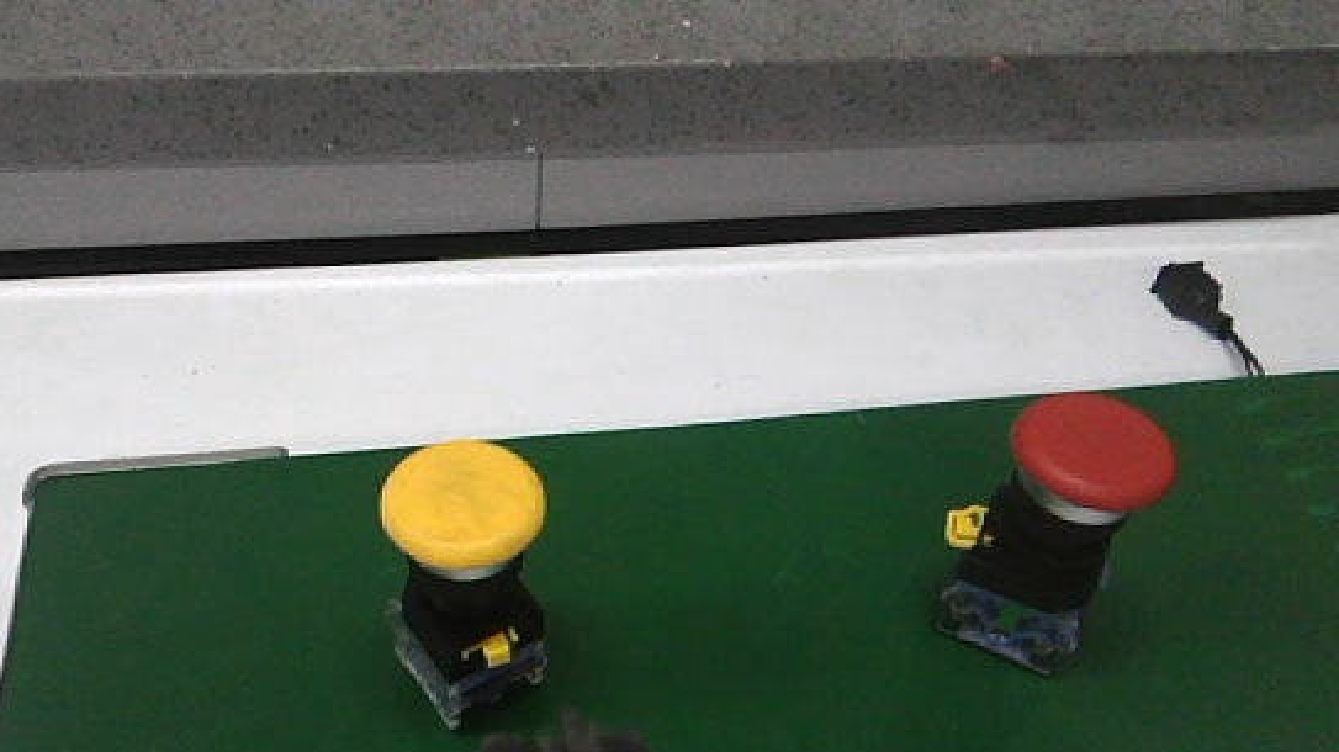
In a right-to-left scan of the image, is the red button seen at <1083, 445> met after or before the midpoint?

before

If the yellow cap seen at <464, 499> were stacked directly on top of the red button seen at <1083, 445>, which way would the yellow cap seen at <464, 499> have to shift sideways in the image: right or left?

right

